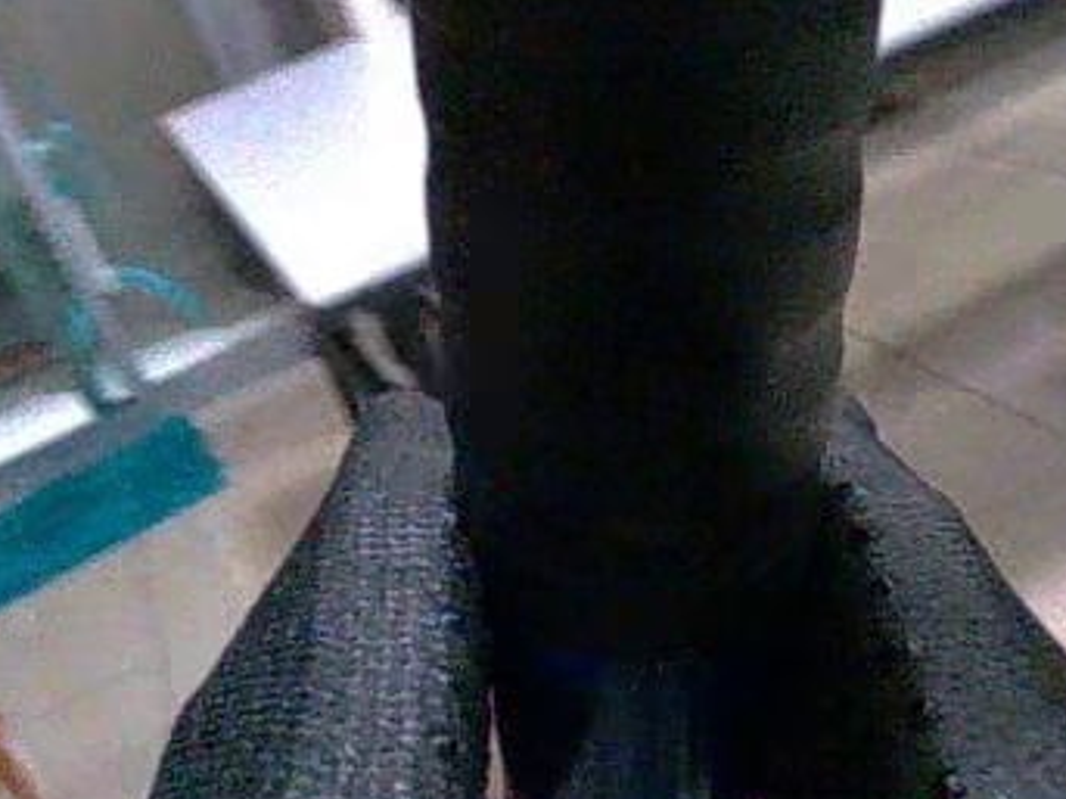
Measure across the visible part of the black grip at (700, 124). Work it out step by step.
Physical size ≈ 2.1 cm
Endpoints: (430, 124), (859, 124)
Size in pixels = 859 − 430 = 429 px
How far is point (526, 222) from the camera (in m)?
0.06
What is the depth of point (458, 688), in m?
0.07
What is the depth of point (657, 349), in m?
0.06
